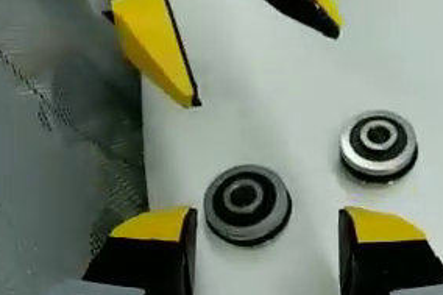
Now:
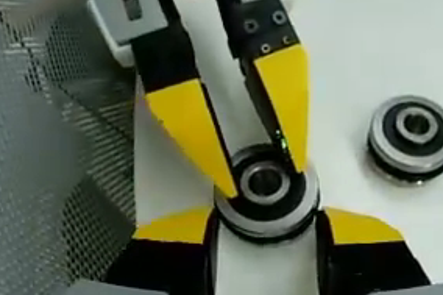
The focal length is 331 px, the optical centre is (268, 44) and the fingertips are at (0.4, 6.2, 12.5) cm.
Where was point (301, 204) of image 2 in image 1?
[273, 211]
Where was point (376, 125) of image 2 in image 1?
[344, 139]
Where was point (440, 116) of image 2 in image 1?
[401, 125]
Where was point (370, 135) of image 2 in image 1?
[339, 147]
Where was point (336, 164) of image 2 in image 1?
[310, 175]
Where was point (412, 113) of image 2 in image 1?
[374, 126]
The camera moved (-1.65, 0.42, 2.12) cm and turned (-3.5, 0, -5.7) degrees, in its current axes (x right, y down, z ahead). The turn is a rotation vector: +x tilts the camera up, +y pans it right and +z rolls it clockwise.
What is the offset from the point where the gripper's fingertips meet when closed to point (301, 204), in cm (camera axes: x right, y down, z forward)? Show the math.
In image 1: (273, 211)
Lens distortion: too large to triangulate
Depth by eye ≈ 11.5 cm
Right of the camera ≈ 1.2 cm
Down from the camera ≈ 6.0 cm
Offset = (right, down, depth) - fingertips = (1.2, 6.0, 11.5) - (0.4, 6.2, 12.5) = (0.8, -0.2, -1.0) cm
Between the fingers? yes
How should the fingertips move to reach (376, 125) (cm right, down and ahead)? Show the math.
In image 1: (344, 139)
Lens distortion: too large to triangulate
Depth by eye ≈ 13.9 cm
Right of the camera ≈ 4.8 cm
Down from the camera ≈ 3.6 cm
Offset = (right, down, depth) - fingertips = (4.8, 3.6, 13.9) - (0.4, 6.2, 12.5) = (4.4, -2.6, 1.4) cm
Between the fingers? no
